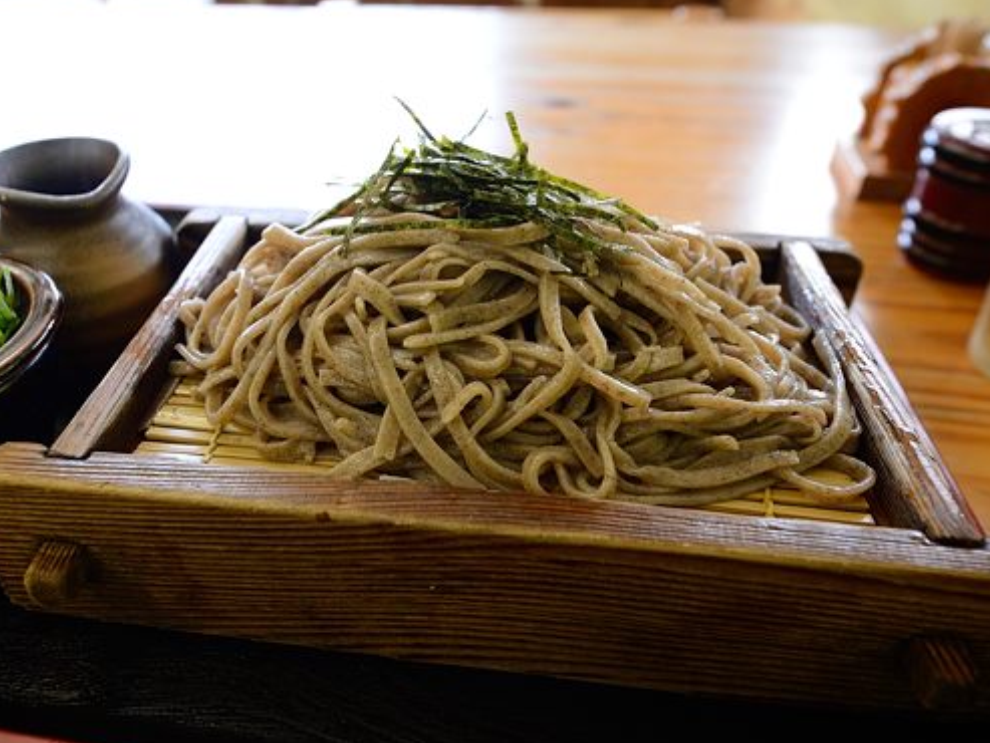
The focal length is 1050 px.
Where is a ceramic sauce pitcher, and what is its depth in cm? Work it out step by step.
Pixel: (81, 239)
Edge pixels: (31, 143), (129, 336)
Apparent size = √((129 - 31)² + (336 - 143)²) = 216 px
Actual size ≈ 6.1 cm
Distance from the camera = focal length · actual size / apparent size = 1050 · 6.1 / 216 = 29.7 cm
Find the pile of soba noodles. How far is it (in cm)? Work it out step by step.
Pixel: (521, 342)
Edge pixels: (195, 300), (846, 396)
Apparent size = √((846 - 195)² + (396 - 300)²) = 658 px
Actual size ≈ 16.1 cm
Distance from the camera = focal length · actual size / apparent size = 1050 · 16.1 / 658 = 25.7 cm
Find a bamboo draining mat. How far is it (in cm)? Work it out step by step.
Pixel: (243, 452)
Edge pixels: (147, 428), (870, 513)
Apparent size = √((870 - 147)² + (513 - 428)²) = 728 px
Actual size ≈ 17.8 cm
Distance from the camera = focal length · actual size / apparent size = 1050 · 17.8 / 728 = 25.7 cm
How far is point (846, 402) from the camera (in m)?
0.253
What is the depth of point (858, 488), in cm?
23.3
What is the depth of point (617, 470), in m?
0.238
